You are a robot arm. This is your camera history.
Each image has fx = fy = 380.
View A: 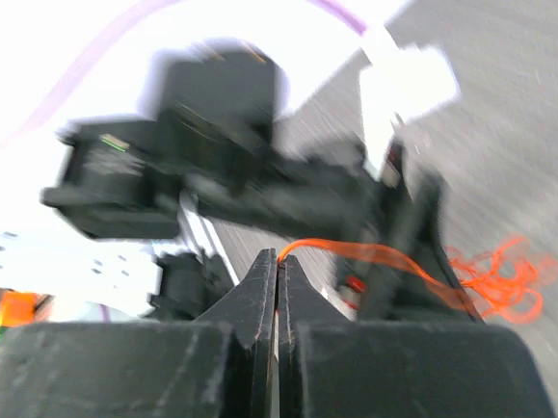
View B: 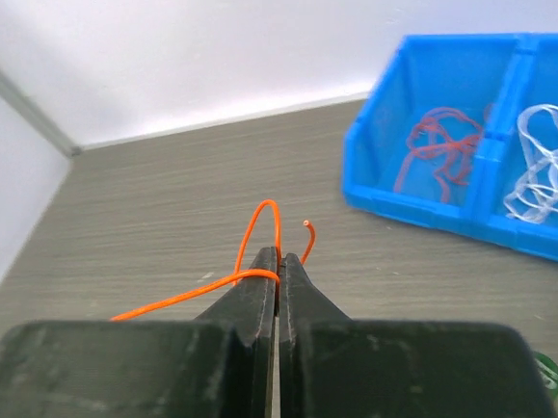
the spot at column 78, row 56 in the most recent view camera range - 27.6 inches
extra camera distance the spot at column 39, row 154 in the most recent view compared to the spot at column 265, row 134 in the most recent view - 6.3 inches
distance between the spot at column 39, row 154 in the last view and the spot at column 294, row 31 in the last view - 24.2 inches
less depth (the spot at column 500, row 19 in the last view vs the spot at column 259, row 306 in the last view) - The spot at column 259, row 306 in the last view
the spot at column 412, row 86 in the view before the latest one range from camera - 8.2 inches
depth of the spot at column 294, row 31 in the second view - 23.8 inches
